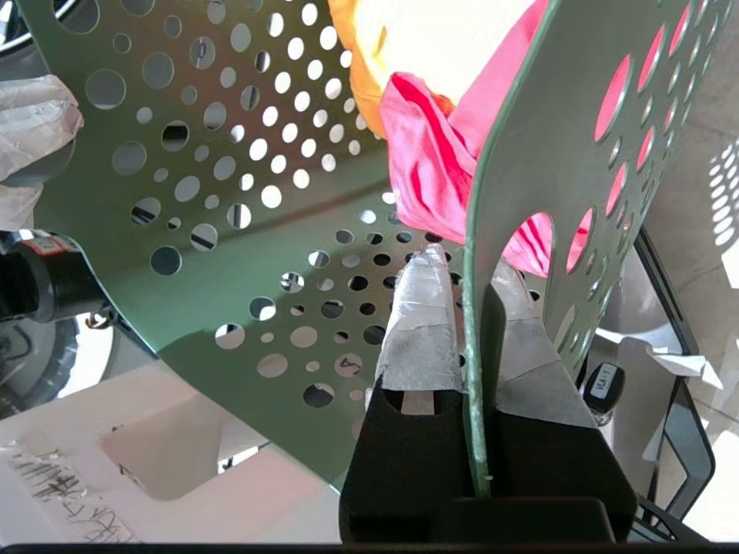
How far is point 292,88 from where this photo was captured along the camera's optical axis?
0.292 m

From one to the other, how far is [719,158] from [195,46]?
0.630 metres

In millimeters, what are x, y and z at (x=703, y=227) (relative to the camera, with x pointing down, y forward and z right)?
(-66, 615, 441)

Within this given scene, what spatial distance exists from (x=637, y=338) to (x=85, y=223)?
0.465 meters

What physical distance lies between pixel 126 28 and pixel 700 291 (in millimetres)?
697

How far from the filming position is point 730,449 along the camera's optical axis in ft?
2.084

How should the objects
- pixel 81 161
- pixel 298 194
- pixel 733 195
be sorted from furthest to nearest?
pixel 733 195 → pixel 298 194 → pixel 81 161

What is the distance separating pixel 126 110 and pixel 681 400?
21.11 inches

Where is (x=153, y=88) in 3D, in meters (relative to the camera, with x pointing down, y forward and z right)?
(-0.088, 0.242, -0.100)

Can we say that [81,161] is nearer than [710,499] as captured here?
Yes

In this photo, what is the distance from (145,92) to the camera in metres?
0.240

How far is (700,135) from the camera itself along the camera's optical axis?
0.597 metres

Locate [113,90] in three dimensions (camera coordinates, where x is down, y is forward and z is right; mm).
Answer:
(-83, 230, -113)

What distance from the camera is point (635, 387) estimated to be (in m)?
0.484

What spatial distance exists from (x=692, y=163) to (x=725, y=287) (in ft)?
0.555

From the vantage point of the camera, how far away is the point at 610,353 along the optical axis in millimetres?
483

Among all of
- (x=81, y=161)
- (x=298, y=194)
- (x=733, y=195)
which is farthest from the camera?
(x=733, y=195)

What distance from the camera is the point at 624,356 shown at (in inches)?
18.85

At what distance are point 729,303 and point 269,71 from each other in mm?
643

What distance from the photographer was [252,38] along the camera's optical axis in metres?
0.263

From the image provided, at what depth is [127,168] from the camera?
0.820 ft

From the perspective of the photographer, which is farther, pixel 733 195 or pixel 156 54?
pixel 733 195

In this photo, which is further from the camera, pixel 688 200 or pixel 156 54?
pixel 688 200
